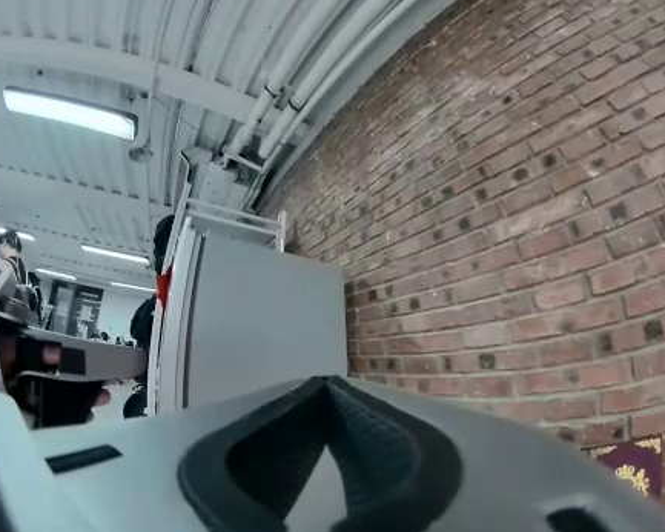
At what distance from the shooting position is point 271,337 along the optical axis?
1.998ft

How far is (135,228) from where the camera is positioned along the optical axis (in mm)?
3178

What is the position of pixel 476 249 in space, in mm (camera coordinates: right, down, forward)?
(373, -41, 544)

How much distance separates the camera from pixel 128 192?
233.1 cm

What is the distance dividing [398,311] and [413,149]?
573mm

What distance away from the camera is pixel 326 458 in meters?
0.583

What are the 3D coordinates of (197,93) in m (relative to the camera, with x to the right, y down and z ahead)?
(-0.943, -1.224, 1.251)

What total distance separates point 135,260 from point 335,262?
4421mm

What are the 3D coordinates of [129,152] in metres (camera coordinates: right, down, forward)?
(-1.552, -0.872, 1.309)

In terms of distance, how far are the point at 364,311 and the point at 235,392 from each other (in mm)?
504

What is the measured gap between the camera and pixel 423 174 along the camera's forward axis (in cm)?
72.1

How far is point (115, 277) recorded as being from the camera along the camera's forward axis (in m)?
4.318

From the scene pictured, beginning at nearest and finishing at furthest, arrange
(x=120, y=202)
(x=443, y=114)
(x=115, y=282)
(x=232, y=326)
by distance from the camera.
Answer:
(x=232, y=326), (x=443, y=114), (x=120, y=202), (x=115, y=282)

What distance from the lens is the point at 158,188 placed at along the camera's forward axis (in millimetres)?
2347

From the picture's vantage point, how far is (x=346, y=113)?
3.981 feet

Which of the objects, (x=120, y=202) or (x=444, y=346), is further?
(x=120, y=202)

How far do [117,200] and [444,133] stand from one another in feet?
12.044

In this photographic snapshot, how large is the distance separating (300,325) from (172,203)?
3.013m

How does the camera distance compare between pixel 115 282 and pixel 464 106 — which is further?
pixel 115 282

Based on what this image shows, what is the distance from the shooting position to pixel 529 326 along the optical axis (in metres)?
0.412

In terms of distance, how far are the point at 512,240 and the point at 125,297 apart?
23.572 feet

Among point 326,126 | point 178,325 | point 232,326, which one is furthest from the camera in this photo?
point 326,126

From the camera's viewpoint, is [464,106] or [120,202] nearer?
[464,106]
